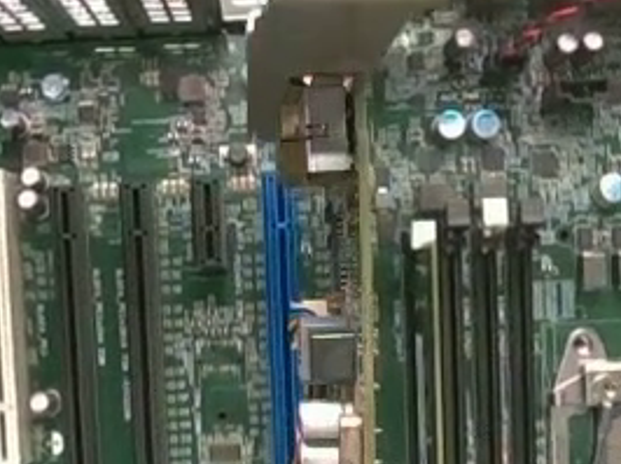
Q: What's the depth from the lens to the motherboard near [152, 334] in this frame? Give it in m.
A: It's about 0.271 meters away.
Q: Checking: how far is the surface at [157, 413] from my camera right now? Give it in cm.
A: It's roughly 26.9 centimeters from the lens.
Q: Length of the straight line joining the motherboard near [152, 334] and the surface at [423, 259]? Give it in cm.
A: Approximately 8.2 centimeters.
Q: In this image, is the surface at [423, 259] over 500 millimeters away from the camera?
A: no
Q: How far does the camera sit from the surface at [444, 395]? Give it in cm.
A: 27.1 centimeters.
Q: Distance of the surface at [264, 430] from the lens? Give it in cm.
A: About 27.3 centimeters from the camera.
